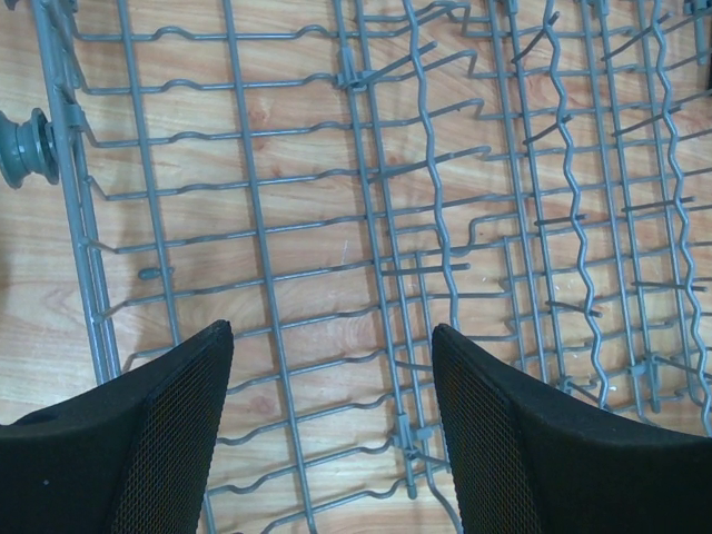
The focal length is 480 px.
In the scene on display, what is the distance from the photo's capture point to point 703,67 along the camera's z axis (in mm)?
417

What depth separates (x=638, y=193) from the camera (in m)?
0.393

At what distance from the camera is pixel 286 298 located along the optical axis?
291 millimetres

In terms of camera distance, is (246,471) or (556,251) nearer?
(246,471)

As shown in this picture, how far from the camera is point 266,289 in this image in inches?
11.24

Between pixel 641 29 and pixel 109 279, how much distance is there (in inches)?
17.26

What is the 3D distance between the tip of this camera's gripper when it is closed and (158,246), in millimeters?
156

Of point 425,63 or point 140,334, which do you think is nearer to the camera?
point 140,334

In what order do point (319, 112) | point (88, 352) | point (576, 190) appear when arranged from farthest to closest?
point (576, 190) → point (319, 112) → point (88, 352)

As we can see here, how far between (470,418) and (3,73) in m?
0.282

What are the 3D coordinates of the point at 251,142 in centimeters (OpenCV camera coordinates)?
(-6.3, -7.4, 28.6)

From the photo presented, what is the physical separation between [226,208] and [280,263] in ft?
0.150

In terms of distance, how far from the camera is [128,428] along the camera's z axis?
0.073m

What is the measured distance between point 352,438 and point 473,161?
0.204 metres

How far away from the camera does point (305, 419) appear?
29.3 cm

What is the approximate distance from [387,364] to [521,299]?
0.112m

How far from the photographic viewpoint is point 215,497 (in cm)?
27.4

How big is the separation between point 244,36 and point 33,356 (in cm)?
21.5

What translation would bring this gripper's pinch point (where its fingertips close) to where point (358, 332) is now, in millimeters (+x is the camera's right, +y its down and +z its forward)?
(10, 22, 159)

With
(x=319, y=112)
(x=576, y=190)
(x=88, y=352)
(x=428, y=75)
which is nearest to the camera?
(x=88, y=352)

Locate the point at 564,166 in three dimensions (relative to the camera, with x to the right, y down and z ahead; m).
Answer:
(0.151, -0.073, 0.356)

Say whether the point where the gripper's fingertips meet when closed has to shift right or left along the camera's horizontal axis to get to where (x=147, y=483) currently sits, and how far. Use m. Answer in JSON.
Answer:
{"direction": "left", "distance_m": 0.028}

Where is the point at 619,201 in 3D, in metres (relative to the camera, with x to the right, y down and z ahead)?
(0.206, -0.051, 0.385)

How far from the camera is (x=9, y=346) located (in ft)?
0.786

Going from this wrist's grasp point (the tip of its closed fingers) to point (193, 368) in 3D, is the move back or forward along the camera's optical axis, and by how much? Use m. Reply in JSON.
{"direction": "back", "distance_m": 0.043}

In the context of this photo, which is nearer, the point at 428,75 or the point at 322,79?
the point at 322,79

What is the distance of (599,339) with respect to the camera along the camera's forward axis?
366 mm
